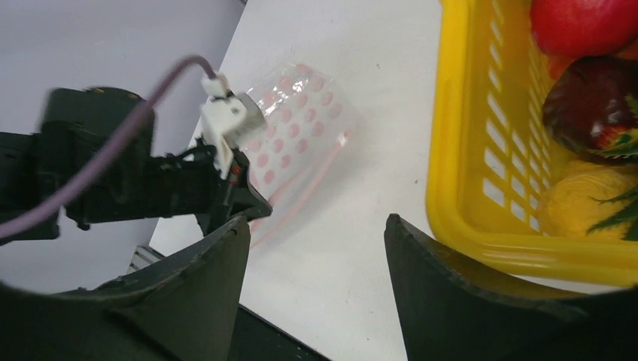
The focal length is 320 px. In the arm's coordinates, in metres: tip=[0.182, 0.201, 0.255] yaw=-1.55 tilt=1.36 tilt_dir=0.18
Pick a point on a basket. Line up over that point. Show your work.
Basket: pixel (497, 159)
Spot straight below the gripper: (459, 274)
Gap right in the picture ≈ 0.075 m
Gap up in the picture ≈ 0.029 m
Picture right, in the arm's axes = (cos(yaw), sin(yaw)) = (cos(-1.55), sin(-1.55)) = (0.021, -1.000)
Picture up, in the arm's axes = (-sin(yaw), cos(yaw)) = (1.000, 0.021)
Move = gap right * picture right + gap up * picture up = 0.075 * (0.021, -1.000) + 0.029 * (1.000, 0.021) = (0.031, -0.074) m
New position = tip + move = (0.182, 0.201) + (0.031, -0.074) = (0.213, 0.127) m
Distance to move = sqrt(0.031^2 + (-0.074)^2) = 0.080 m
Lined up before moving (within 0.02 m)? 0.080 >= 0.02, so no
